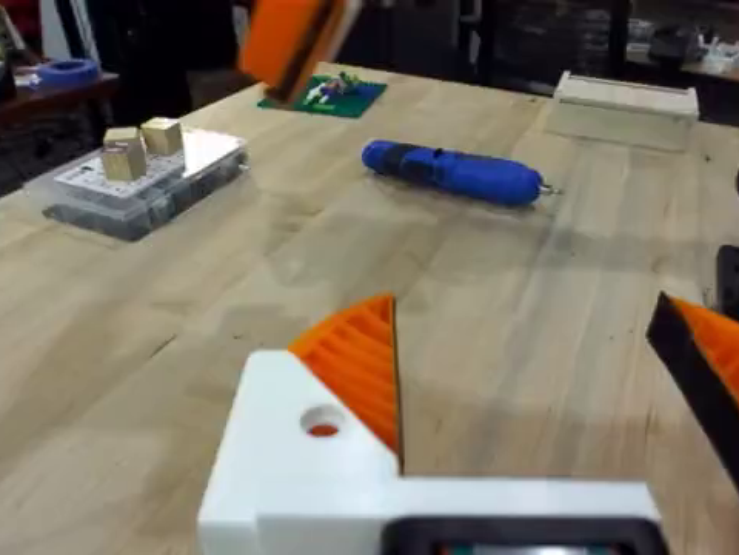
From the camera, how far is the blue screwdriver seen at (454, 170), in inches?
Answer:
That's 23.4 in.
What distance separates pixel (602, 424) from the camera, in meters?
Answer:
It's 0.356 m away.
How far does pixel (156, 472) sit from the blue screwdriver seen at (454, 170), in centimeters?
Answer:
That's roughly 41.0 cm.
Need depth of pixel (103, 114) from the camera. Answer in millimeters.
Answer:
Depth: 2510 mm.
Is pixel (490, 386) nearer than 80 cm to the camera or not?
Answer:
yes
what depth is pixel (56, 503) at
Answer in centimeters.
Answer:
That's 31.2 cm.
